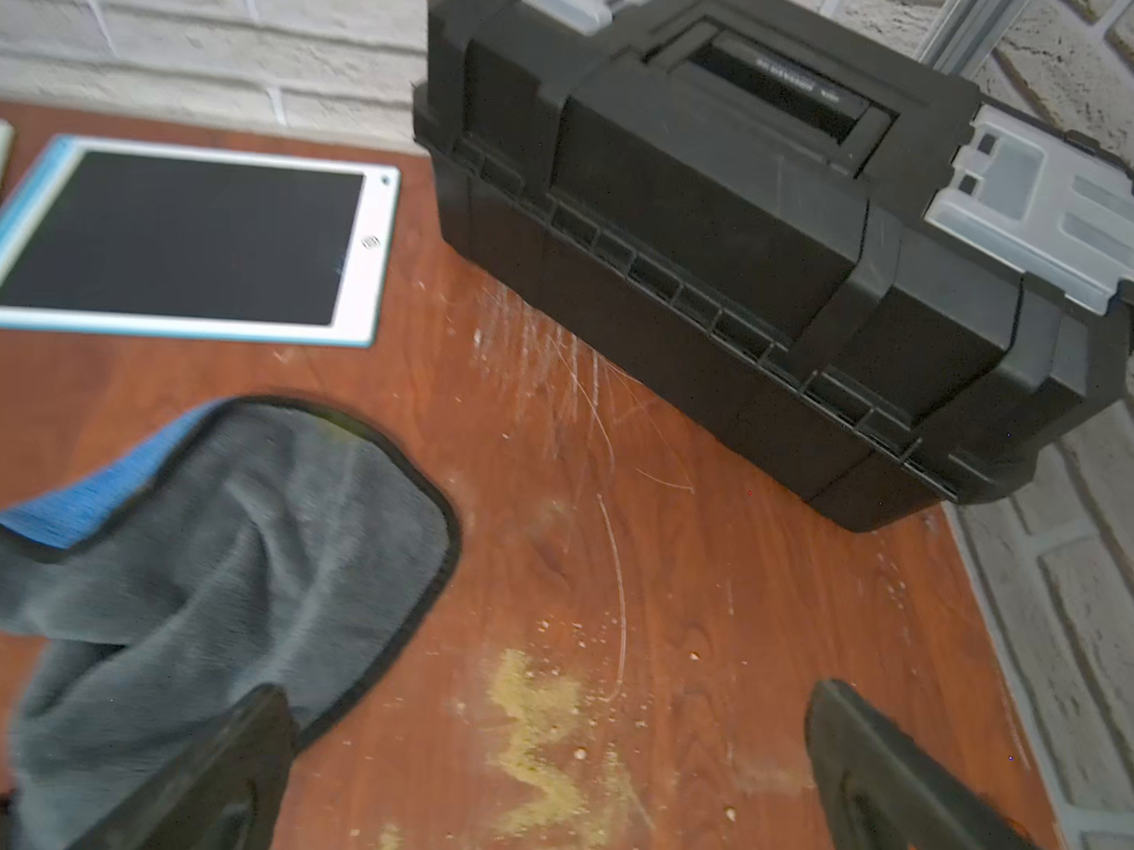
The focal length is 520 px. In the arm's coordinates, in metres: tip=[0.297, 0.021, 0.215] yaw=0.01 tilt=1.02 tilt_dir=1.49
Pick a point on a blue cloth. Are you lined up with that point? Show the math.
Blue cloth: pixel (68, 514)
Spot straight below the gripper: (504, 747)
Gap right in the picture ≈ -0.236 m
Gap up in the picture ≈ 0.095 m
Picture right, in the arm's axes = (cos(yaw), sin(yaw)) = (cos(0.01), sin(0.01)) = (1.000, 0.010)
Picture up, in the arm's axes = (-sin(yaw), cos(yaw)) = (-0.010, 1.000)
Move = gap right * picture right + gap up * picture up = -0.236 * (1.000, 0.010) + 0.095 * (-0.010, 1.000) = (-0.237, 0.093) m
Goal = tip + move = (0.297, 0.021) + (-0.237, 0.093) = (0.060, 0.114) m
Length of the move = sqrt((-0.237)^2 + 0.093^2) = 0.255 m
Lined up (within 0.02 m)? 0.255 >= 0.02, so no
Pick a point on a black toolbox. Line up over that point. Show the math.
Black toolbox: pixel (844, 255)
Spot straight below the gripper: (504, 747)
Gap right in the picture ≈ 0.131 m
Gap up in the picture ≈ 0.173 m
Picture right, in the arm's axes = (cos(yaw), sin(yaw)) = (cos(0.01), sin(0.01)) = (1.000, 0.010)
Picture up, in the arm's axes = (-sin(yaw), cos(yaw)) = (-0.010, 1.000)
Move = gap right * picture right + gap up * picture up = 0.131 * (1.000, 0.010) + 0.173 * (-0.010, 1.000) = (0.129, 0.174) m
Goal = tip + move = (0.297, 0.021) + (0.129, 0.174) = (0.426, 0.195) m
Length of the move = sqrt(0.129^2 + 0.174^2) = 0.217 m
Lined up already (within 0.02 m)? 0.217 >= 0.02, so no
